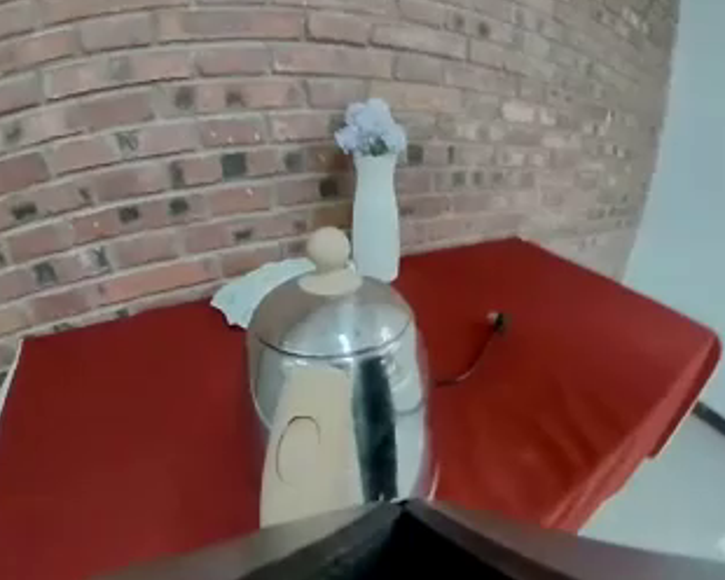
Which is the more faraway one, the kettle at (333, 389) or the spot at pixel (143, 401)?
the spot at pixel (143, 401)
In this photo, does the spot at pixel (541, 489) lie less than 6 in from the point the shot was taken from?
no
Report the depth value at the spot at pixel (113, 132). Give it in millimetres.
484 mm
